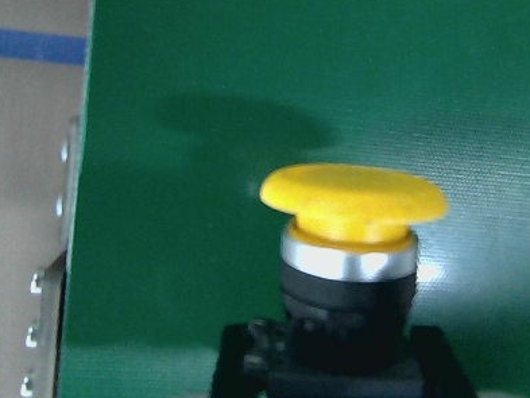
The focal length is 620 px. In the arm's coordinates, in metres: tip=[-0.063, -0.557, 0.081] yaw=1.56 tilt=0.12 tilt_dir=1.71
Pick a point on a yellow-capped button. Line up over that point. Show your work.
Yellow-capped button: at (345, 205)
Going straight down, the gripper lands at: (339, 357)
Offset right in the image ≈ -0.003 m
Offset up in the image ≈ 0.045 m
Image right, in the arm's axes = (cos(yaw), sin(yaw)) = (cos(1.56), sin(1.56)) = (0.011, 1.000)
Image up, in the arm's axes = (-sin(yaw), cos(yaw)) = (-1.000, 0.011)
Move = offset right · image right + offset up · image up = -0.003 · (0.011, 1.000) + 0.045 · (-1.000, 0.011) = (-0.045, -0.003) m
Goal = tip + move = (-0.063, -0.557) + (-0.045, -0.003) = (-0.108, -0.560) m
Length of the move = √((-0.045)² + (-0.003)²) = 0.045 m
Lined up already (within 0.02 m)? 0.045 ≥ 0.02, so no
